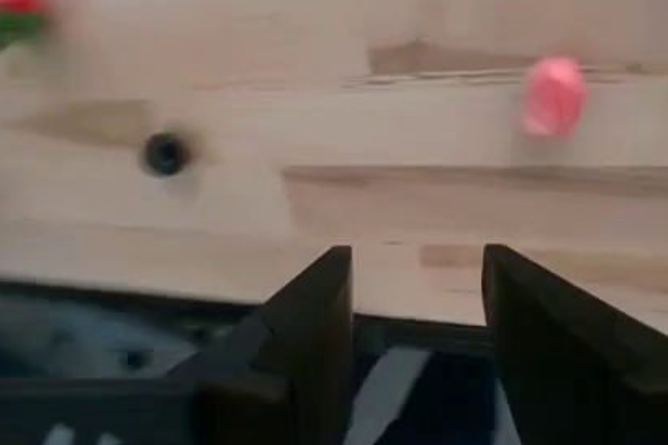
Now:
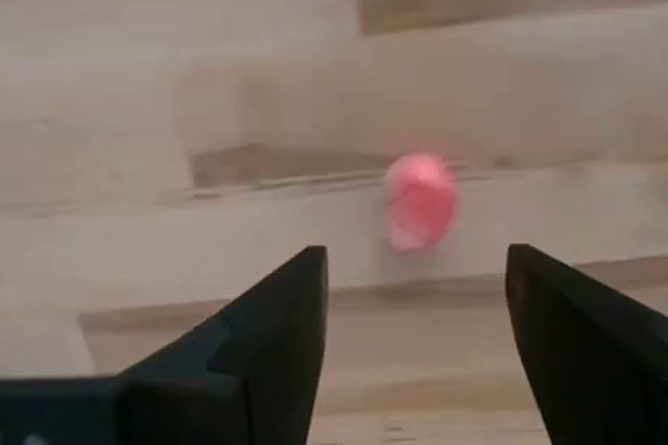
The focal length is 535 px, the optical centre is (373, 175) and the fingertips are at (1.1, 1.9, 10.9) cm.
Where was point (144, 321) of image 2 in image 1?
[330, 176]
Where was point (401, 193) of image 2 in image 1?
[537, 90]
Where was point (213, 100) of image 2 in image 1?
[390, 5]
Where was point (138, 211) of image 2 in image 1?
[329, 92]
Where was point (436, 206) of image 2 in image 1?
[565, 103]
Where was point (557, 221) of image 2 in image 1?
out of view
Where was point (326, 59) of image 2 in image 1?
out of view
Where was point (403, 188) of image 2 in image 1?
[539, 87]
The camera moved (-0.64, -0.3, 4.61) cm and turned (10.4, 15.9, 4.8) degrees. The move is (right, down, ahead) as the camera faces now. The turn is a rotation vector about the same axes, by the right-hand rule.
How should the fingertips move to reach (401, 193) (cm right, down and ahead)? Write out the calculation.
Match in image 1: (537, 90)
Lens distortion: small
With the camera's turn undone = (537, 90) rotated by (-10.4, -15.9, -4.8) degrees = (379, 183)
Shift in x = 379 - 401 = -22 px
Pixels from centre = 379 - 373 = 6 px
Depth = (focal length * move right - pixels from centre * move ahead) / shift = (535 * (-0.64) - 6 * 4.61) / (-22) = (-342.4 - 27.66) / (-22) = -370.06 / (-22) = 16.8 cm
Right of the camera = (x - centre x) * depth / focal length = (401 - 373) * 16.8 / 535 = 0.9 cm
Down from the camera = (y - centre y) * depth / focal length = (193 - 175) * 16.8 / 535 = 0.6 cm
Offset = (right, down, depth) - fingertips = (0.9, 0.6, 16.8) - (1.1, 1.9, 10.9) = (-0.2, -1.3, 5.9) cm
Would closing now pinch that exact spot? no
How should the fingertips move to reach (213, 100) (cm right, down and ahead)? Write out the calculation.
Match in image 1: (390, 5)
Lens distortion: small
With the camera's turn undone = (390, 5) rotated by (-10.4, -15.9, -4.8) degrees = (231, 109)
Shift in x = 231 - 213 = 18 px
Pixels from centre = 231 - 373 = -142 px
Depth = (focal length * move right - pixels from centre * move ahead) / shift = (535 * (-0.64) - (-142) * 4.61) / 18 = (-342.4 - (-654.62)) / 18 = 312.22 / 18 = 17.3 cm
Right of the camera = (x - centre x) * depth / focal length = (213 - 373) * 17.3 / 535 = -5.2 cm
Down from the camera = (y - centre y) * depth / focal length = (100 - 175) * 17.3 / 535 = -2.4 cm
Offset = (right, down, depth) - fingertips = (-5.2, -2.4, 17.3) - (1.1, 1.9, 10.9) = (-6.3, -4.3, 6.4) cm
Would closing now pinch that exact spot? no
